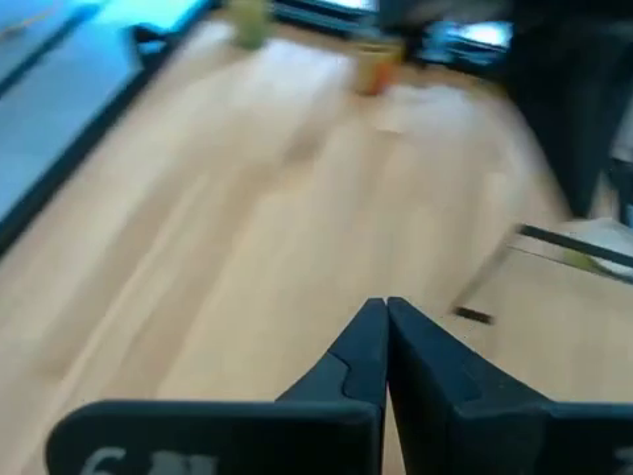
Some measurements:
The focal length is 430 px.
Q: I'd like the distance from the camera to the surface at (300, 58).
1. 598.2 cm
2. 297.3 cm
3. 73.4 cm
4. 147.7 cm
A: 3.
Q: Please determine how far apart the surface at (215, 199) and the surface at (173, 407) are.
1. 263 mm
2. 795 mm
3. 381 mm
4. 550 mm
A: 4.
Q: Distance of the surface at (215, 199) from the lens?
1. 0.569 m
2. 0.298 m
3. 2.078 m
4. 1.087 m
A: 1.
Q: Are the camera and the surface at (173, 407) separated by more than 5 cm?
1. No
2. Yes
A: 1.
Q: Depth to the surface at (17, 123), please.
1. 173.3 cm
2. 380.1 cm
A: 1.
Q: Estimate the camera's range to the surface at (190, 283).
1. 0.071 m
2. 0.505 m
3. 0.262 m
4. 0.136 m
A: 2.
